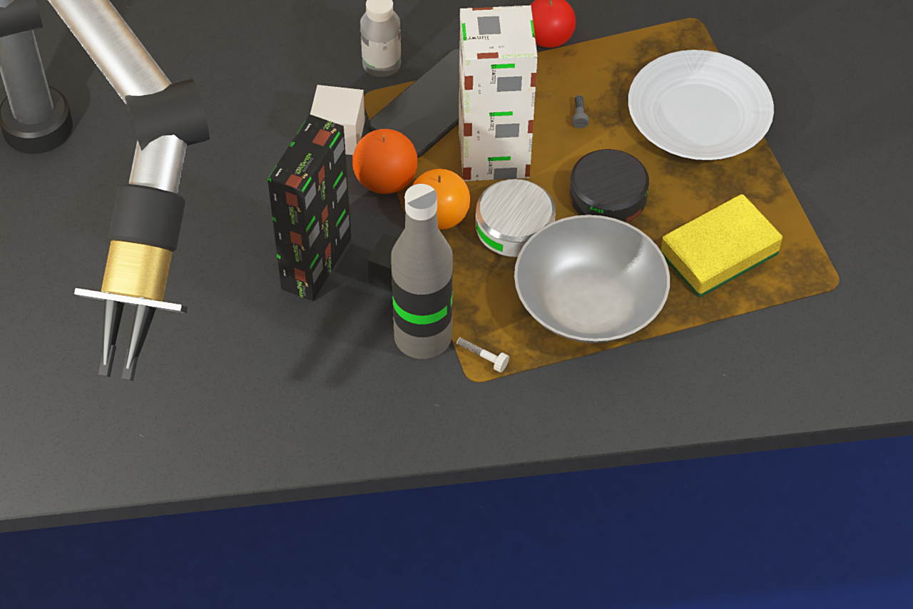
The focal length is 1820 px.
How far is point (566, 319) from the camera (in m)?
1.89
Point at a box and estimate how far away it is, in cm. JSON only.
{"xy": [310, 207], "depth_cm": 179.6}
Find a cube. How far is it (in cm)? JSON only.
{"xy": [342, 111], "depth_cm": 199.2}
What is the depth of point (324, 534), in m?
2.50
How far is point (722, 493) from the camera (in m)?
2.54
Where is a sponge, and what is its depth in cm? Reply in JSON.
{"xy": [720, 245], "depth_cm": 191.4}
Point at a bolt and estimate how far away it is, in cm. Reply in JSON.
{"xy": [498, 360], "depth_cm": 184.5}
